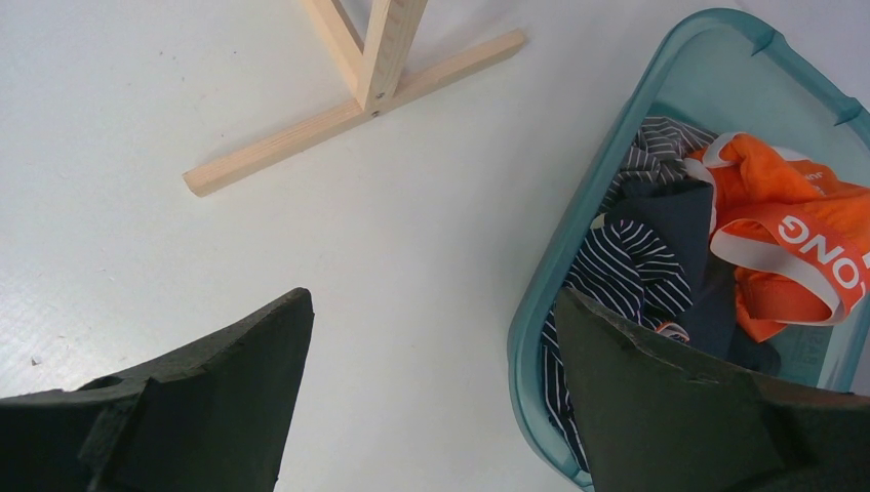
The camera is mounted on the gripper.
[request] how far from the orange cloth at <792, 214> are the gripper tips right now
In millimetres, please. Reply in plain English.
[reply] roughly 304 mm
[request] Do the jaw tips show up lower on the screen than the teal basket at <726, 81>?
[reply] Yes.
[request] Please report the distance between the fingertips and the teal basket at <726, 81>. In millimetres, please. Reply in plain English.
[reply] I'd put it at 361 mm.
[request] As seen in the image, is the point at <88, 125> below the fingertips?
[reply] No.
